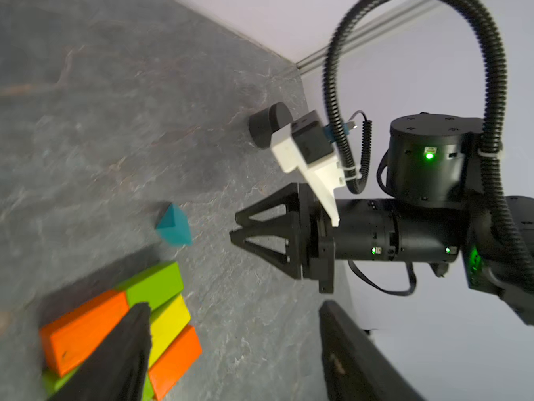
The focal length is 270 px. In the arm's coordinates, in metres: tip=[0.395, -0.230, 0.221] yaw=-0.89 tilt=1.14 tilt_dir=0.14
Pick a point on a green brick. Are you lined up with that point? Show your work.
Green brick: pixel (156, 285)
Going straight down, the gripper lands at: (47, 304)
Offset right in the image: about 0.082 m
Offset up in the image: about 0.014 m
Image right, in the arm's axes = (cos(yaw), sin(yaw)) = (cos(-0.89), sin(-0.89)) = (0.629, -0.777)
Image up, in the arm's axes = (-sin(yaw), cos(yaw)) = (0.777, 0.629)
Move = offset right * image right + offset up * image up = 0.082 * (0.629, -0.777) + 0.014 * (0.777, 0.629) = (0.062, -0.055) m
Target = tip + move = (0.395, -0.230) + (0.062, -0.055) = (0.457, -0.285) m
Length of the move = sqrt(0.062^2 + (-0.055)^2) = 0.083 m
Lined up (within 0.02 m)? 0.083 >= 0.02, so no
